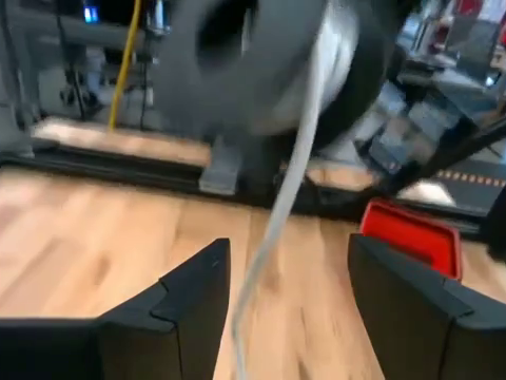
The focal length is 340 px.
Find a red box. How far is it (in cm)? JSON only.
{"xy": [426, 239], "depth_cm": 44.1}
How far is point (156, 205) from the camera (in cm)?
46.7
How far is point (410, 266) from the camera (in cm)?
8.1
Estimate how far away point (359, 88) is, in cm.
16.0
